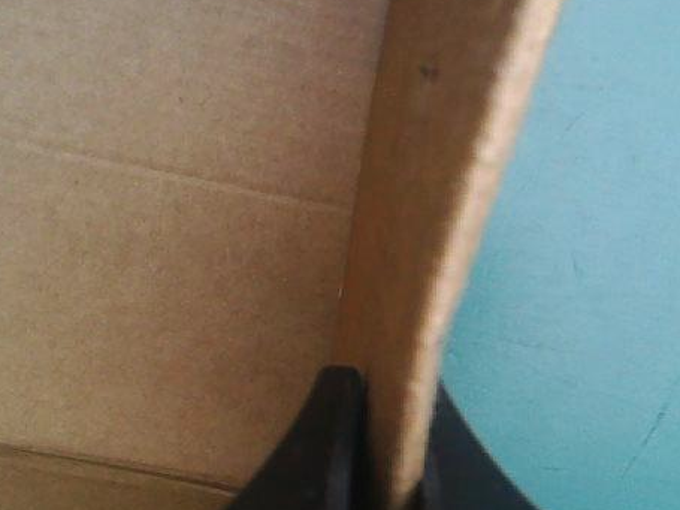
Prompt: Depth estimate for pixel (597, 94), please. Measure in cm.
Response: 22.3

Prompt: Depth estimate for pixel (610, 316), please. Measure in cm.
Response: 23.0

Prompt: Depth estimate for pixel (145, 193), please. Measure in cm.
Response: 21.2

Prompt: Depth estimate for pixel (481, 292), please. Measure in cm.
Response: 22.8

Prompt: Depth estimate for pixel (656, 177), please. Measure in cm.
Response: 22.5

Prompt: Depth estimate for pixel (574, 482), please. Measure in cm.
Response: 23.8

